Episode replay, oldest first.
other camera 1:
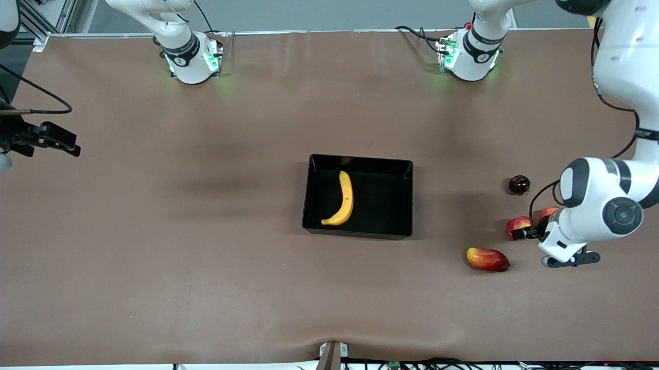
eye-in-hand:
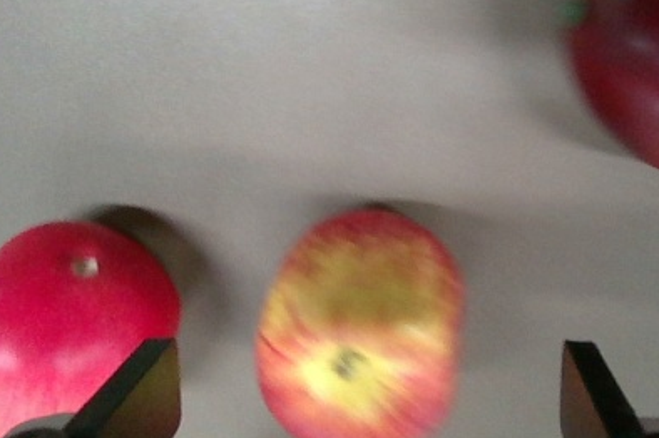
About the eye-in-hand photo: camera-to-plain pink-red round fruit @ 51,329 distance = 0.201 metres
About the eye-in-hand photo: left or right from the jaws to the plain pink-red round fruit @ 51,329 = left
